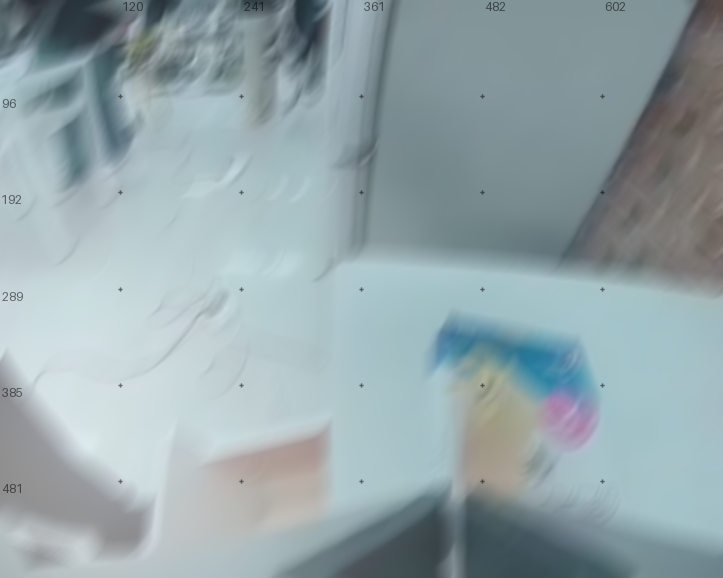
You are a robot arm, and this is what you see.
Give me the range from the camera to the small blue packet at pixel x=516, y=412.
0.130 metres
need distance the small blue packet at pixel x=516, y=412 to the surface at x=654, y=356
0.167 metres
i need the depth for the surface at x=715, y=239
0.338 metres
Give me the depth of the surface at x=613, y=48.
0.373 metres
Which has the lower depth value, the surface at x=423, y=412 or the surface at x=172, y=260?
the surface at x=423, y=412
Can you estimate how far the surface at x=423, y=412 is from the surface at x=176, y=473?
0.299 metres
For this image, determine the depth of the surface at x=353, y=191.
0.573 metres
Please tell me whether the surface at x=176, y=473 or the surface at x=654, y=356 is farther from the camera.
the surface at x=176, y=473
